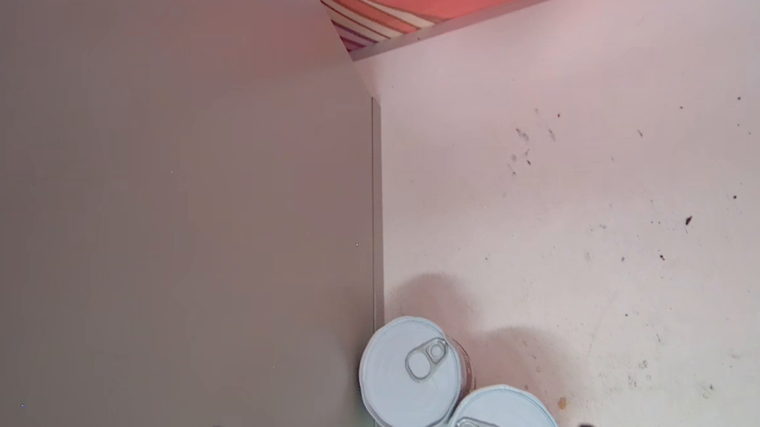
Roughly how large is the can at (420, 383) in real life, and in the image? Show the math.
Physical span ≈ 7.5 cm
Edge pixels: (367, 345), (454, 408)
Span in the image = √((454 - 367)² + (408 - 345)²) = 107 px
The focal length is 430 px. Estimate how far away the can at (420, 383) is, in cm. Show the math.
Depth = focal length × physical span / span in the image = 430 × 7.5 / 107 = 30.1 cm
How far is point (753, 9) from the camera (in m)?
0.399
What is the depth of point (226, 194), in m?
0.207
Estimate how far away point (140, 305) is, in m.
0.150
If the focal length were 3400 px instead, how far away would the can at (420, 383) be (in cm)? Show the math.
Depth = focal length × physical span / span in the image = 3400 × 7.5 / 107 = 238.3 cm
